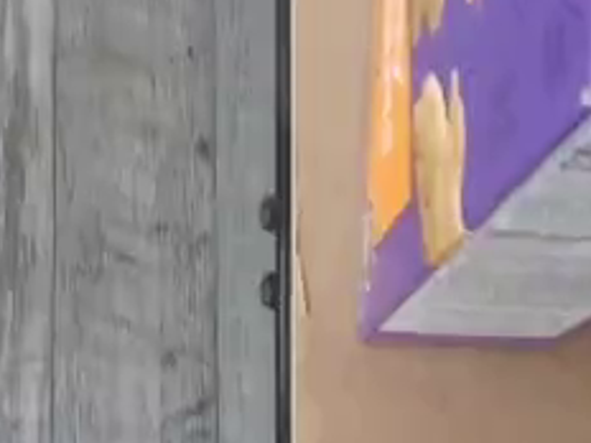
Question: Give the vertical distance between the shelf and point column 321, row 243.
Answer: Point column 321, row 243 is 0mm above the shelf.

